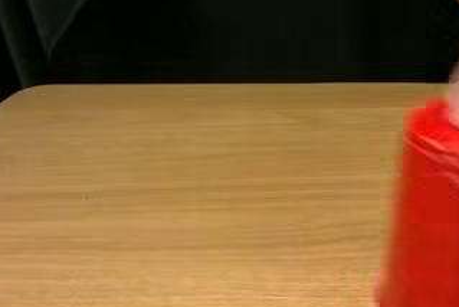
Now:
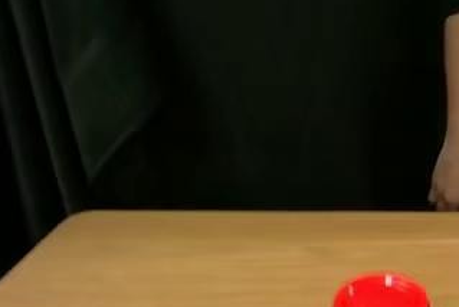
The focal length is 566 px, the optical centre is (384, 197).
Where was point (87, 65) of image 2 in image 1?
out of view
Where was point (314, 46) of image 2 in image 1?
out of view
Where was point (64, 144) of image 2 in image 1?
[16, 16]
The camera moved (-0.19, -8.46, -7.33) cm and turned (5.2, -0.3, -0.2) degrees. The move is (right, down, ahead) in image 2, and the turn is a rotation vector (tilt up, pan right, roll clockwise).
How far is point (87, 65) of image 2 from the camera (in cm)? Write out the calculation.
Same point in image 1: out of view, so can't triangulate
Estimated depth ≈ 69.4 cm
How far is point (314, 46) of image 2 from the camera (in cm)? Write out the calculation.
Same point in image 1: out of view, so can't triangulate
Estimated depth ≈ 72.2 cm
